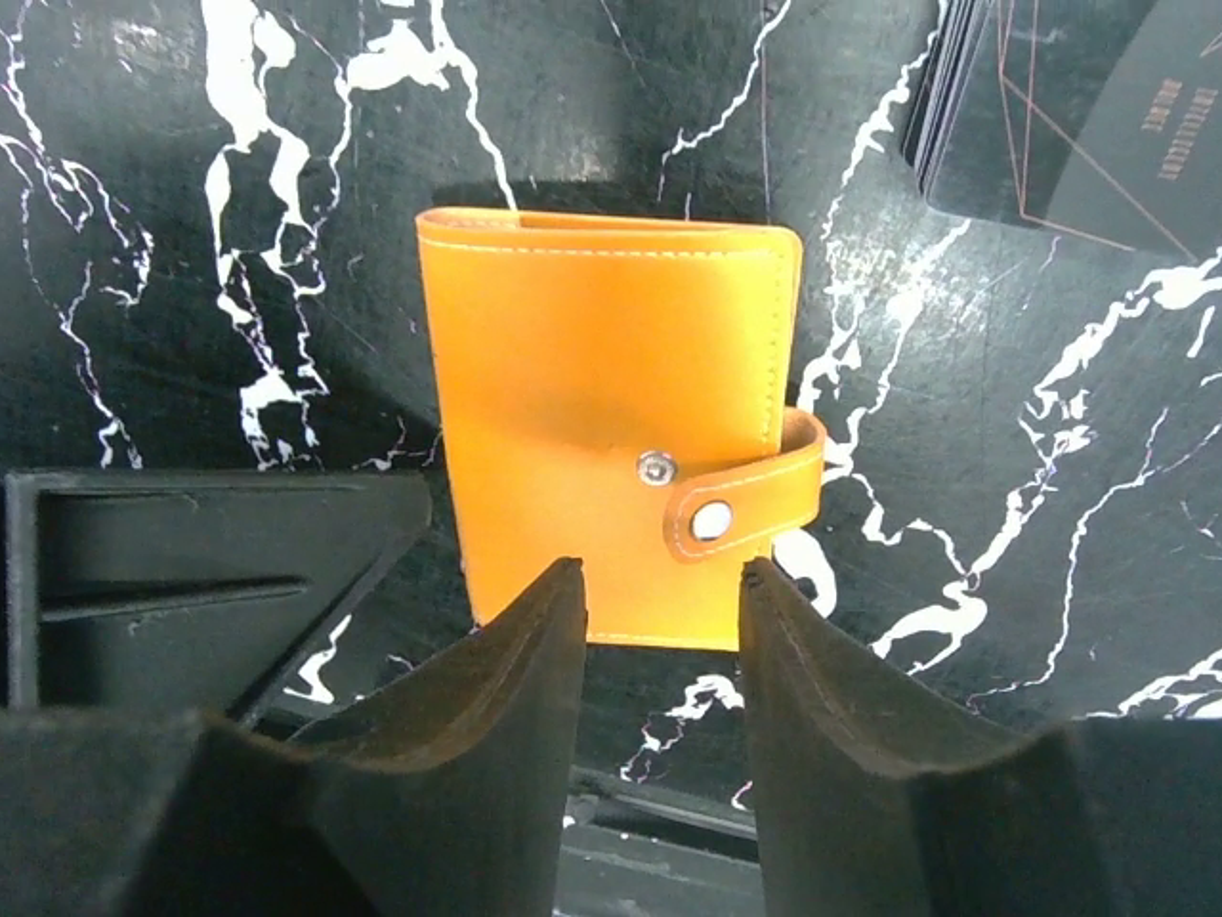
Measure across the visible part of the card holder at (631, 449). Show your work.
True size ≈ 8.3 cm
Opposite edges: (442, 420), (823, 442)
Size in the image = √((823 − 442)² + (442 − 420)²) = 382 px
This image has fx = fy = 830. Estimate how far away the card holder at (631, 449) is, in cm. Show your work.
Distance from the camera = focal length × true size / size in the image = 830 × 8.3 / 382 = 18.0 cm
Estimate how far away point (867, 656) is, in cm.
9.8
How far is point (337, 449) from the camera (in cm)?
20.6
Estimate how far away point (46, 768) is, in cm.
3.2
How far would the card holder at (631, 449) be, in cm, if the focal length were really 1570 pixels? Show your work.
Distance from the camera = focal length × true size / size in the image = 1570 × 8.3 / 382 = 34.1 cm
